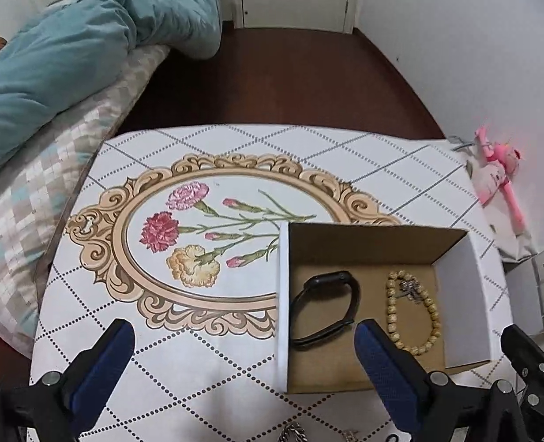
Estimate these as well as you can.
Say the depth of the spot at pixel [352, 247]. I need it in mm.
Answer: Roughly 222 millimeters.
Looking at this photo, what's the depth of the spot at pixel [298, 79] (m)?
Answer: Roughly 1.239 meters.
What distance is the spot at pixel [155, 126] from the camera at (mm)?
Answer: Roughly 1010 millimeters.
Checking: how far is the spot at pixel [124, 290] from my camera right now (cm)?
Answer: Roughly 22.7 centimeters.
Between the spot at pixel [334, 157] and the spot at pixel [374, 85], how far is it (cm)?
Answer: Roughly 125.8 centimeters.
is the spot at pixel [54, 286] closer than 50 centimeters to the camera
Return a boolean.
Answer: True
